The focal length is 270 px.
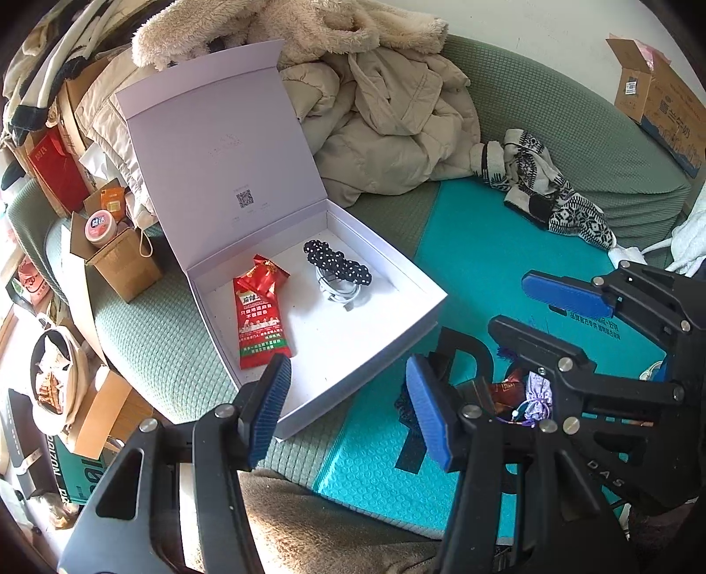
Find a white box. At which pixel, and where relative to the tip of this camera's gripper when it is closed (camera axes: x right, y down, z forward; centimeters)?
(336,327), offset (-1.8, 2.5, 24.9)

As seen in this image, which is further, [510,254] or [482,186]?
[482,186]

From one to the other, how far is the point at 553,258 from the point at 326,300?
50.0cm

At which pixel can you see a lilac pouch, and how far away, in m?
(539, 393), 0.275 m

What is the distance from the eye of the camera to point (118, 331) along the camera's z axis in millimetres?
366

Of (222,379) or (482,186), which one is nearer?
(222,379)

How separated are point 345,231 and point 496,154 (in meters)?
0.44

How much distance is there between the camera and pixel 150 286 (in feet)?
1.38

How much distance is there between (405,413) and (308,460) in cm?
13.2

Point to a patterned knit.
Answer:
(543,186)

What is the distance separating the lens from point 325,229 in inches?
19.83

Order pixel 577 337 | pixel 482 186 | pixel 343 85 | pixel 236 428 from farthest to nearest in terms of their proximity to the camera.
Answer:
1. pixel 482 186
2. pixel 343 85
3. pixel 577 337
4. pixel 236 428

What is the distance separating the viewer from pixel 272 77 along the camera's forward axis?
1.100 ft

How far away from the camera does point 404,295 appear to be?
40.6 cm

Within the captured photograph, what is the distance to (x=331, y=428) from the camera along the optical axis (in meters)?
0.30

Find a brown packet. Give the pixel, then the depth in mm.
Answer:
[508,391], 301 mm

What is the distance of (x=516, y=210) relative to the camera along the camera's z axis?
569mm

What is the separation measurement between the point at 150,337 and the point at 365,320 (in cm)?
35.8

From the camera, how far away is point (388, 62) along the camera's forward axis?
441 mm

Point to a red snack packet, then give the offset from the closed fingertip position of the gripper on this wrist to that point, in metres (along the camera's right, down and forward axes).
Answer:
(260,322), offset (-0.124, 0.019, 0.237)

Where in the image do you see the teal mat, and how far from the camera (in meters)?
(486, 265), 0.459 meters

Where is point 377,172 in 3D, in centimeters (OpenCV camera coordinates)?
(5.3, -21.5, 48.8)

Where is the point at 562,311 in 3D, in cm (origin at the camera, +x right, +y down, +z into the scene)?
(40.0, 4.9, 39.2)
